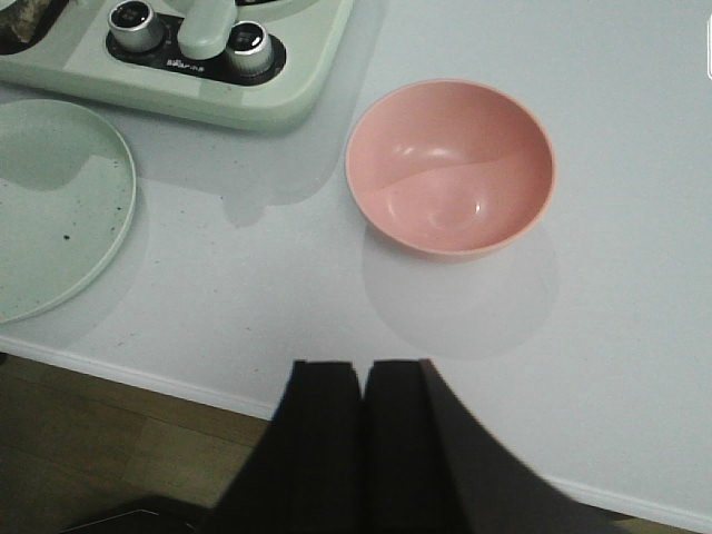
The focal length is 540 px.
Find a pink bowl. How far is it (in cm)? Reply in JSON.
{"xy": [451, 161], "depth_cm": 39.8}
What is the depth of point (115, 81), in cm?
39.2
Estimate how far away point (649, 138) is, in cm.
42.6
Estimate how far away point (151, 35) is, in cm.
39.1
